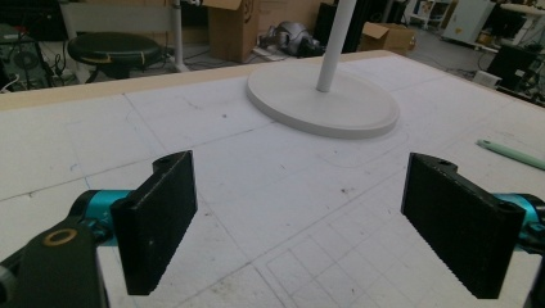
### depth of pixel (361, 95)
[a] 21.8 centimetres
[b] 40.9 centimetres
b

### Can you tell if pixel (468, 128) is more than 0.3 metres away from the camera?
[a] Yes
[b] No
a

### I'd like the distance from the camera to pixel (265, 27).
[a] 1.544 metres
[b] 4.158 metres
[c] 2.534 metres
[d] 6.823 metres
c

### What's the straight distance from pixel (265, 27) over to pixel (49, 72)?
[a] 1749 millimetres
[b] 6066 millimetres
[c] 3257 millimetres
a

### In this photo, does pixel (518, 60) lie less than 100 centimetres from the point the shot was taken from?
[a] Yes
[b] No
b

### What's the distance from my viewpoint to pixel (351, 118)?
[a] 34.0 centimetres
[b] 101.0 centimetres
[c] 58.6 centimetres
a

